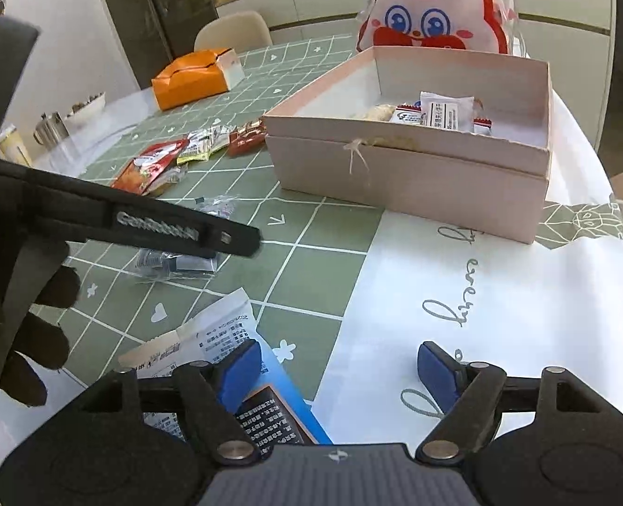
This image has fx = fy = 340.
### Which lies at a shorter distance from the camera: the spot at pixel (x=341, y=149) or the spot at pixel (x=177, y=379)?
spot at pixel (x=177, y=379)

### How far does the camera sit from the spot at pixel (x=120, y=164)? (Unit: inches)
18.4

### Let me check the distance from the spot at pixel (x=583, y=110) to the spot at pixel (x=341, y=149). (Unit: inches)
54.5

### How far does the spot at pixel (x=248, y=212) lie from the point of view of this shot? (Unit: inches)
11.0

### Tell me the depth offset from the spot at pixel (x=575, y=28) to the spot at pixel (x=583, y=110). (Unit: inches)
8.0

